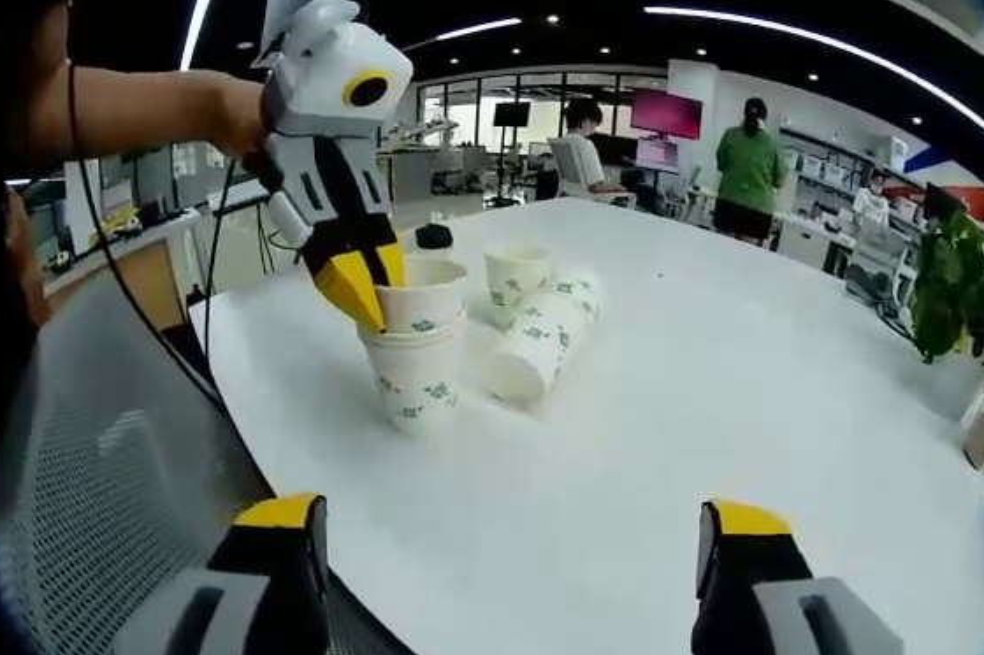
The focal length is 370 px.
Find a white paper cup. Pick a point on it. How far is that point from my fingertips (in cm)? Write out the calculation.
Where the fingertips would meet: pixel (542, 476), depth ≈ 12.8 cm
White paper cup: pixel (426, 304), depth ≈ 20.5 cm
Ahead = object depth - fingertip depth = 20.5 - 12.8 = 7.7 cm
Right of the fingertips ≈ -5.9 cm
Down from the fingertips ≈ -6.7 cm
Distance = √(ahead² + right² + down²) = √(7.7² + (-5.9)² + (-6.7)²) = 11.8 cm
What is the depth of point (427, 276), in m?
0.26
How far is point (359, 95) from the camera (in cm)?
16.7
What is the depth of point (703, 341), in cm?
41.2
